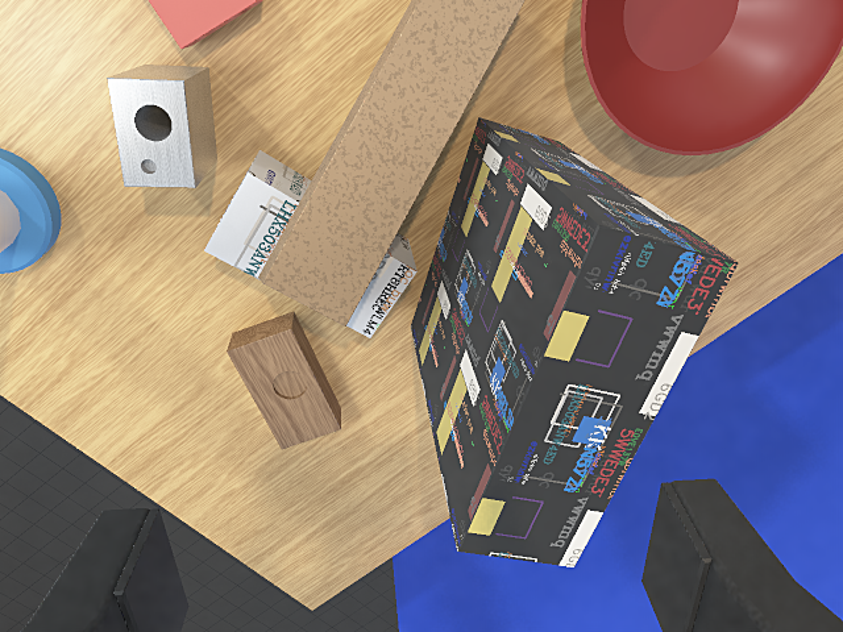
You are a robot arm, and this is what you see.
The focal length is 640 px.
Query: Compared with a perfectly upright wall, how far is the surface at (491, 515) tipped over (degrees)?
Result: 90 deg
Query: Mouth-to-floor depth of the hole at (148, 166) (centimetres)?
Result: 0.6 cm
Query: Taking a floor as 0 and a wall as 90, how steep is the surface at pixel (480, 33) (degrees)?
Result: 21 deg
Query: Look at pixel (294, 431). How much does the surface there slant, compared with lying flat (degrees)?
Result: 0 deg
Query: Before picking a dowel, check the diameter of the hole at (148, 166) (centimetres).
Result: 0.9 cm
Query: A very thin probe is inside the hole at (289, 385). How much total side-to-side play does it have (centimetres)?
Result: 2.7 cm
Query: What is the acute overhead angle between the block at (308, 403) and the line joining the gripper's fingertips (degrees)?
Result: 73 deg
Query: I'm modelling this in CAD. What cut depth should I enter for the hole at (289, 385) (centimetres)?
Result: 0.4 cm
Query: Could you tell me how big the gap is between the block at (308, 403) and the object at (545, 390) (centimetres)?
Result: 8.5 cm
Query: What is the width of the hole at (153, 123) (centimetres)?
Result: 2.1 cm
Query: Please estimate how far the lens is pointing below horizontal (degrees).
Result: 63 deg
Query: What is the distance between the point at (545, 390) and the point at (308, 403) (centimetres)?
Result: 29.0 cm
